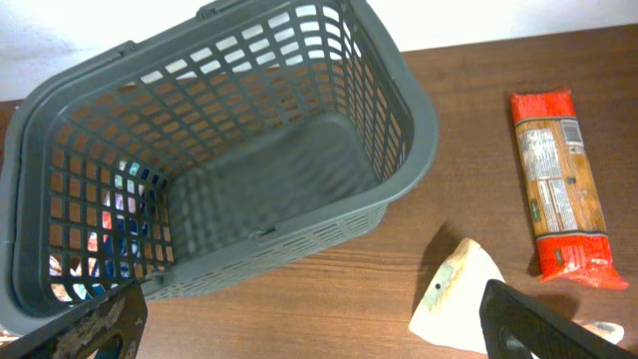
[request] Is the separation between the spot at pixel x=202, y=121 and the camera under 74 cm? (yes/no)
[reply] yes
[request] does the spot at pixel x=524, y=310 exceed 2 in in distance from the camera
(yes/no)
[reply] yes
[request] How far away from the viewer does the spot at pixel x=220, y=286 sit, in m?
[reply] ~0.510 m
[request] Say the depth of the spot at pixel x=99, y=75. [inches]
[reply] ~15.3 in
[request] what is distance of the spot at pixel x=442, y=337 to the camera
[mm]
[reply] ~432 mm
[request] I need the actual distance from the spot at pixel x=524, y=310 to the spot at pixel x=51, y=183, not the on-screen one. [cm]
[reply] ~47.2 cm
